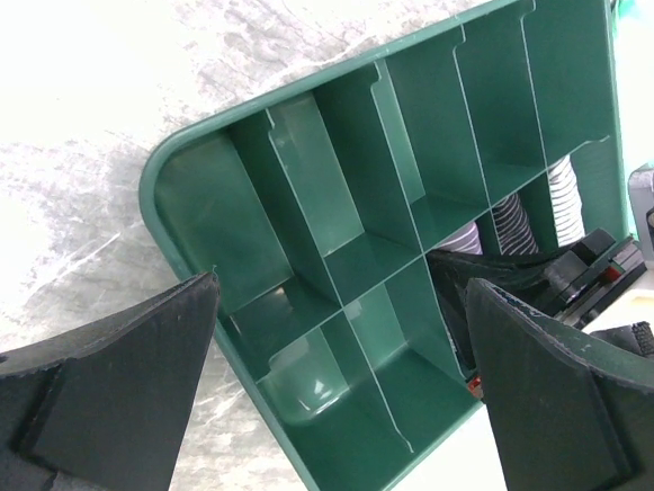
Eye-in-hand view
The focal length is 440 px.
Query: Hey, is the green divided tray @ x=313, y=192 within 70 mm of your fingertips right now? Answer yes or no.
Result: no
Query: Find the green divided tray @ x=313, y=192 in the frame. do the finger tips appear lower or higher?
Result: lower
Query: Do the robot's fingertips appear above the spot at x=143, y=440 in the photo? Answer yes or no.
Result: yes
